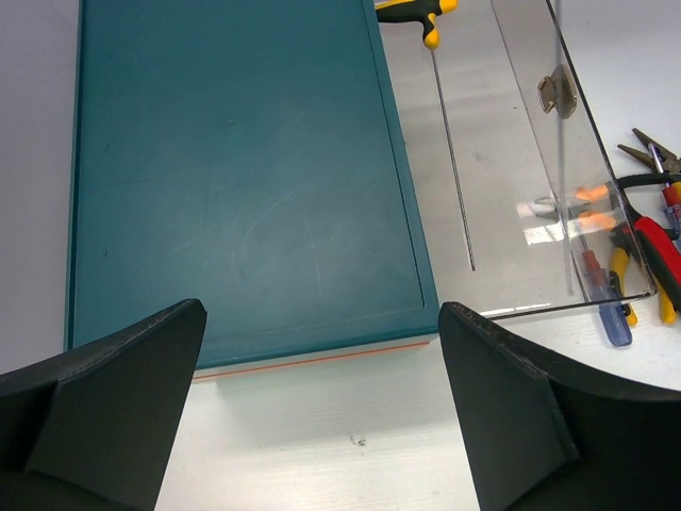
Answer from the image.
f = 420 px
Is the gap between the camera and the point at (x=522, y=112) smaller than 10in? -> no
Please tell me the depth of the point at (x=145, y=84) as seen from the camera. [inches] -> 12.1
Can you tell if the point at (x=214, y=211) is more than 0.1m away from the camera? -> yes
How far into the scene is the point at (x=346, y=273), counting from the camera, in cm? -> 25.0
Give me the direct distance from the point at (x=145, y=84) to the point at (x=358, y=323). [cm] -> 23.7
